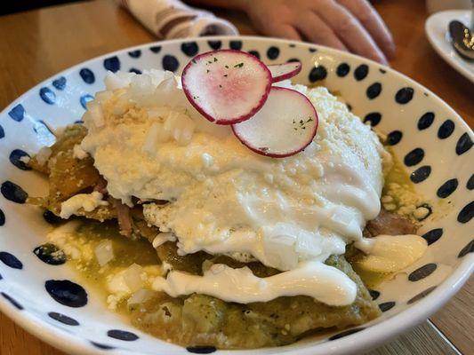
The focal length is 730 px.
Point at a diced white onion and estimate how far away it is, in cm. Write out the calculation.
Location: (104, 252)
Endpoints: (100, 265), (107, 239)
Size in the image = √((107 - 100)² + (265 - 239)²) = 27 px
True size ≈ 1.1 cm
Distance from the camera = focal length × true size / size in the image = 730 × 1.1 / 27 = 29.7 cm
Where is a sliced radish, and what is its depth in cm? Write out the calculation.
Location: (226, 85)
Endpoints: (181, 81), (269, 89)
Size in the image = √((269 - 181)² + (89 - 81)²) = 88 px
True size ≈ 3.5 cm
Distance from the camera = focal length × true size / size in the image = 730 × 3.5 / 88 = 29.0 cm
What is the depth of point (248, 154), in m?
0.276
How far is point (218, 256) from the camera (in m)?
0.271
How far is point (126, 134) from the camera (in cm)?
28.8
